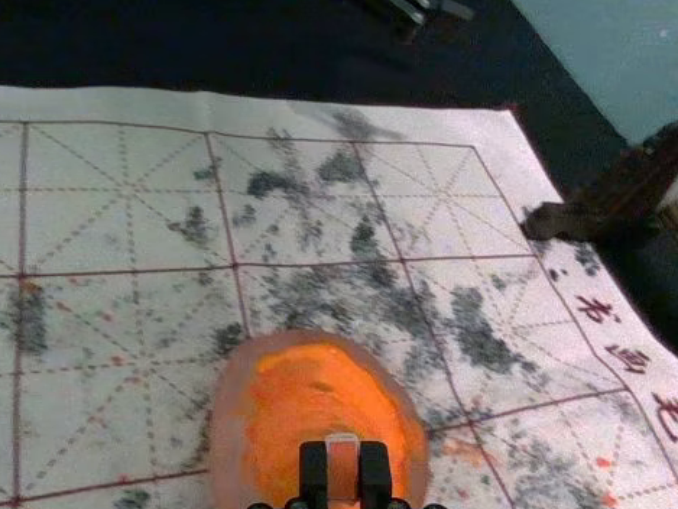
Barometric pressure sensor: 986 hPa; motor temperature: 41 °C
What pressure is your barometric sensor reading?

My barometric pressure sensor reads 986 hPa.

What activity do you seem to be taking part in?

It looks like painting or calligraphy practice.

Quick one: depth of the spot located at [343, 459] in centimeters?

15.2

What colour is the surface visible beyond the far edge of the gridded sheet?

Black or very dark

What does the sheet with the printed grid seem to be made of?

Cloth or paper

